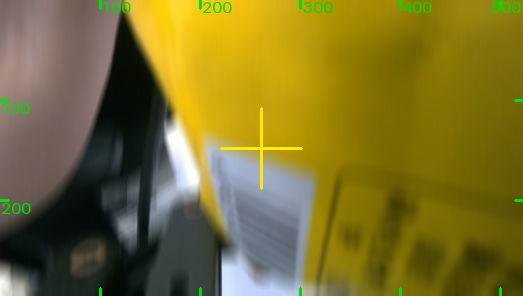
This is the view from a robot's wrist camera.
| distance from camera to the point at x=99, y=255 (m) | 0.076 |
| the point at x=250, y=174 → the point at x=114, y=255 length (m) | 0.048 |
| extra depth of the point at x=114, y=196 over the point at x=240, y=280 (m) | 1.157 |
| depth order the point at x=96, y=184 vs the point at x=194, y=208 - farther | point at x=96, y=184 |
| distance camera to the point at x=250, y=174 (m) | 0.061 |
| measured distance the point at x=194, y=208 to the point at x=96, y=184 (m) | 0.199 |
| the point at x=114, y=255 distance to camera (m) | 0.075 |
